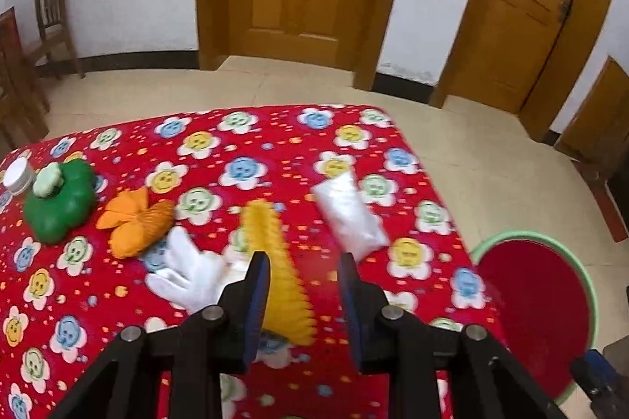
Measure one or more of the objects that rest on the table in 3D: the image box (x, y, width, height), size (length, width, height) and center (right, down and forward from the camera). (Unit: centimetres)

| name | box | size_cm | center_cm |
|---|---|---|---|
| white plastic packet | [311, 171, 79, 91] | [6.5, 3.4, 2.5] | [2.6, 0.8, 21.5] |

